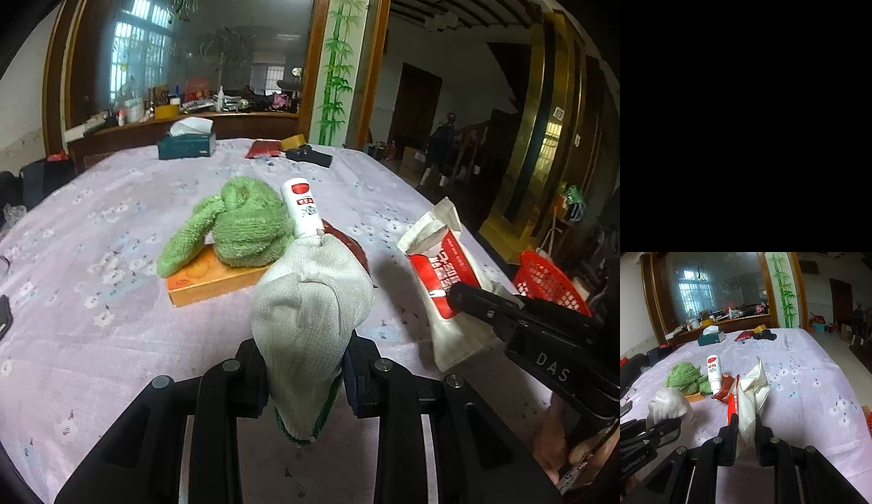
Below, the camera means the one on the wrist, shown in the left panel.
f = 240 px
Question: Tell me if the white cloth at (310,310) would slide into a 70 mm opening without touching the sides. Return a boolean.
Answer: True

